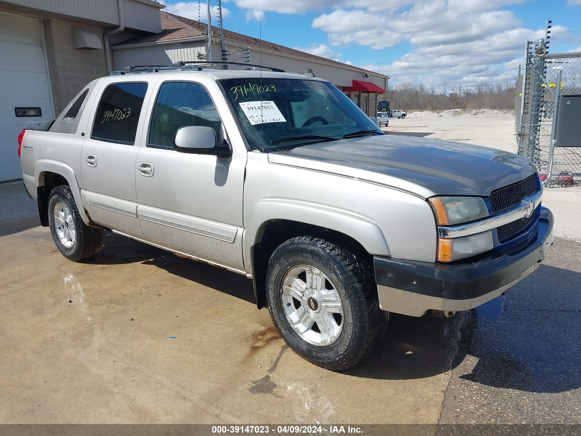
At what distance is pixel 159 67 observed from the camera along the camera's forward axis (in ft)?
13.9

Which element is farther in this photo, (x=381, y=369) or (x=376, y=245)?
(x=381, y=369)

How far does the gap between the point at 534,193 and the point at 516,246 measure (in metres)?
0.69

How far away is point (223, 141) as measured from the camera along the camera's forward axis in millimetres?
3371

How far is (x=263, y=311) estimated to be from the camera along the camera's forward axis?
4.02 meters

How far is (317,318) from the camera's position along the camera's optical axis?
3.07m

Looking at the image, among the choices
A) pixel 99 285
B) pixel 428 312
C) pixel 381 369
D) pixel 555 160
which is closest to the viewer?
pixel 381 369

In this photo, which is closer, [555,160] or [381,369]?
[381,369]

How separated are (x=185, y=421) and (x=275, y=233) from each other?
53.7 inches

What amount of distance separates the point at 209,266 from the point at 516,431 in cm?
344

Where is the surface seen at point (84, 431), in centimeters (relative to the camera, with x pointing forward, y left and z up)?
(255, 113, -118)

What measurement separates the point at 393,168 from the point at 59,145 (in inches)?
148

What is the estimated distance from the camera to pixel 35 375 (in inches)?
121

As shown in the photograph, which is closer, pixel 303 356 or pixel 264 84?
pixel 303 356

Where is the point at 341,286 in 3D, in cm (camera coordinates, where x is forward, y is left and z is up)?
(280, -31, -41)

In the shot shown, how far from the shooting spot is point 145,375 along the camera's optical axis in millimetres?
3061

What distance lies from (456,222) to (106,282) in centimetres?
354

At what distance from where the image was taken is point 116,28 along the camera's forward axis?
13.2 meters

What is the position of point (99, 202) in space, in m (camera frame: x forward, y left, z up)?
(4.48, 1.85, 0.15)

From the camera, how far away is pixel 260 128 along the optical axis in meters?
3.43

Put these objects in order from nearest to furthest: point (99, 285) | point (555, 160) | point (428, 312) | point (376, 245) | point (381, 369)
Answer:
point (376, 245), point (381, 369), point (428, 312), point (99, 285), point (555, 160)

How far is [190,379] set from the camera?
9.90ft

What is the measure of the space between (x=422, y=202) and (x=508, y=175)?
0.90 metres
